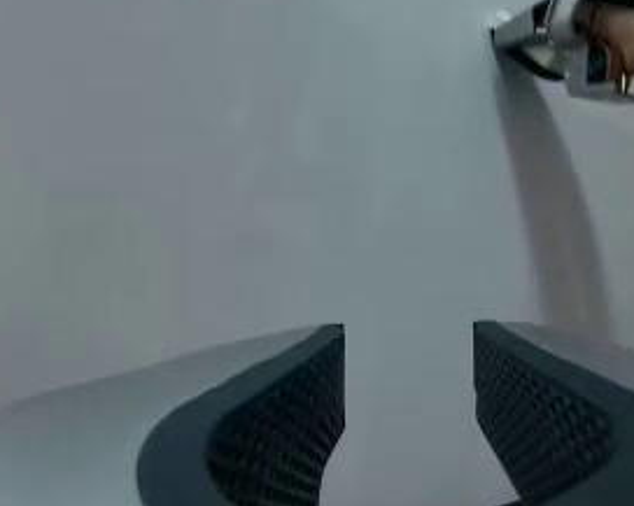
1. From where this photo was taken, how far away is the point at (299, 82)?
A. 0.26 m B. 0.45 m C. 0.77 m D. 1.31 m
A
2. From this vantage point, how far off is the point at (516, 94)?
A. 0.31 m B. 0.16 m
A
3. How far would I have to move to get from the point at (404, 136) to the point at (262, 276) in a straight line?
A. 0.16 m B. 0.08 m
A
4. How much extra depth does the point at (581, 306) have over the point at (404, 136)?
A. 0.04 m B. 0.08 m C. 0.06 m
C
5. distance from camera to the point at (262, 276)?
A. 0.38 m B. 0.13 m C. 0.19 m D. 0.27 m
D
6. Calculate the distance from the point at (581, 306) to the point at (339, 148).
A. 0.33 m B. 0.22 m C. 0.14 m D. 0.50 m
A
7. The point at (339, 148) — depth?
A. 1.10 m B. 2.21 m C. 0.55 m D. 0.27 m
D
